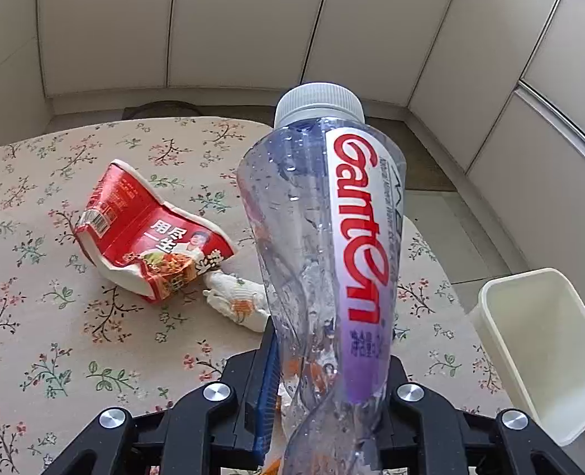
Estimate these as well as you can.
Which is farther from the spot the photo was taken from, the white bin at <548, 354> or the red noodle cup at <143, 236>? Tell me briefly.
Answer: That would be the white bin.
50 cm — is the crumpled tissue at <236, 300> closer than that to the camera? Yes or no?
Answer: yes
Compare the depth of the spot at <112, 312> and the spot at <363, 465>. Which is farther? Tell me briefly.
Answer: Looks like the spot at <112, 312>.
Tell me which of the spot at <214, 4> and the spot at <228, 301> is more distant from the lens. Tell me briefly.
Answer: It's the spot at <214, 4>.
Which is closer: the spot at <561, 3>, the spot at <496, 72>? Tell me briefly.
Answer: The spot at <561, 3> is nearer the lens.
Let me know the depth of the spot at <107, 350>. Round it. Tell me briefly.
Answer: Looks like 24 cm.
Calculate the distance from the red noodle cup at <143, 236> to the crumpled tissue at <236, 300>. Round it. Tell me briefly.
Answer: Just about 10 cm.
